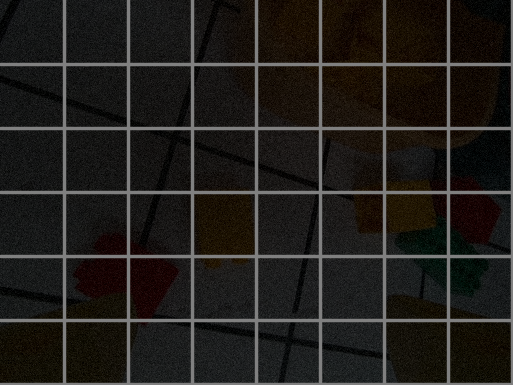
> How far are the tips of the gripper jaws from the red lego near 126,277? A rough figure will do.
90mm.
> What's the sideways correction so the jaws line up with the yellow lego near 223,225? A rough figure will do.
19mm to the left.
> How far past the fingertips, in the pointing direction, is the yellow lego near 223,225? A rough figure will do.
80mm.
